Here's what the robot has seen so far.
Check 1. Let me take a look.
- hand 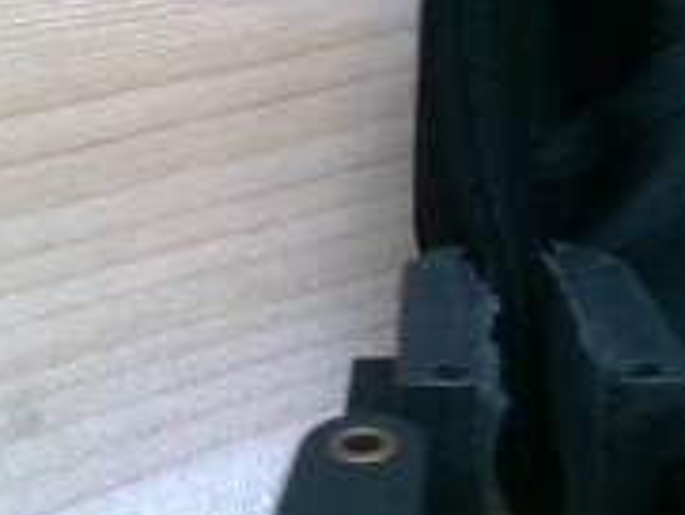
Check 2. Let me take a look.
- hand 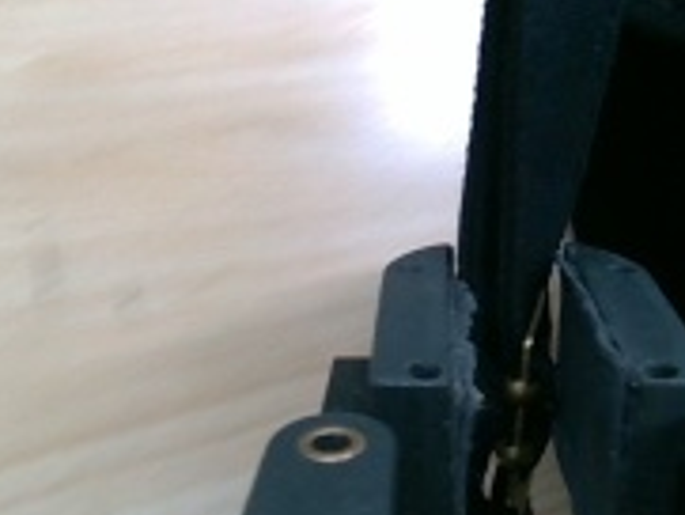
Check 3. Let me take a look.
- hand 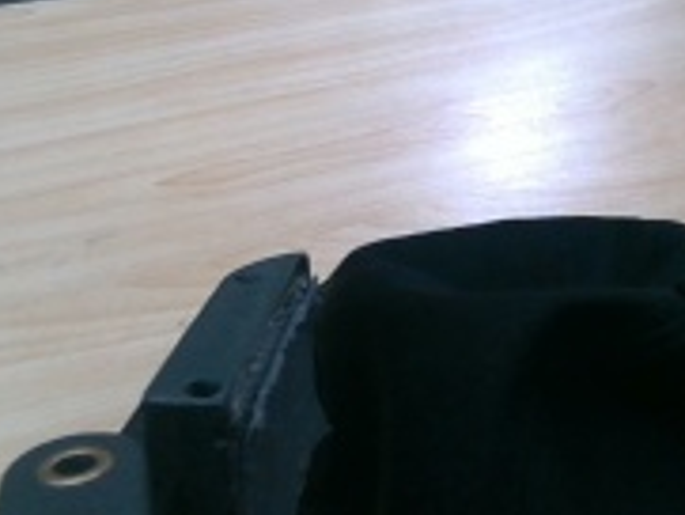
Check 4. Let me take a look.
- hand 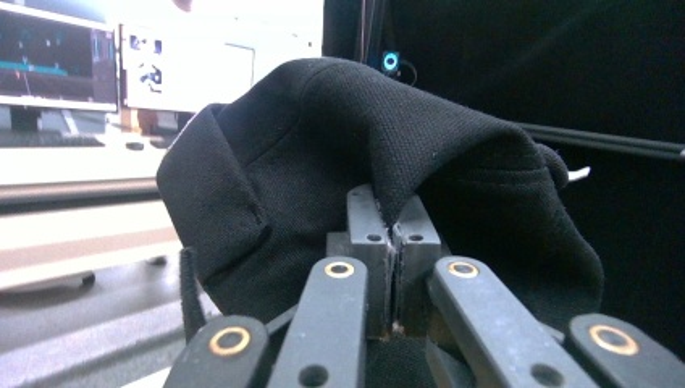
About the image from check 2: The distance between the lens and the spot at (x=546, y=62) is 89 mm.
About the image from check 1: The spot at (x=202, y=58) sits 170 mm from the camera.
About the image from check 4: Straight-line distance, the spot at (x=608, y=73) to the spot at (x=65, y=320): 2159 mm.
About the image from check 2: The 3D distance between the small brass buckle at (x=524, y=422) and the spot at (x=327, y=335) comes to 152 mm.
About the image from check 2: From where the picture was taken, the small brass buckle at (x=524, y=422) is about 95 mm away.
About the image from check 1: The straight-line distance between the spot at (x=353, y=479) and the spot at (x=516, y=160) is 57 mm.
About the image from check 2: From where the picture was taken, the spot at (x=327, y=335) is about 245 mm away.
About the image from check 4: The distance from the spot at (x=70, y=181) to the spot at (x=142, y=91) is 596 mm.
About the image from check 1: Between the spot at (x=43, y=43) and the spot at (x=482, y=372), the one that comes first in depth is the spot at (x=482, y=372).
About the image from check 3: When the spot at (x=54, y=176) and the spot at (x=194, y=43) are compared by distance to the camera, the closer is the spot at (x=54, y=176).
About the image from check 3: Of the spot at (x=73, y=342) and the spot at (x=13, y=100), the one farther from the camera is the spot at (x=13, y=100).
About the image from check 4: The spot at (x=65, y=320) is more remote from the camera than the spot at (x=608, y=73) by 442 mm.
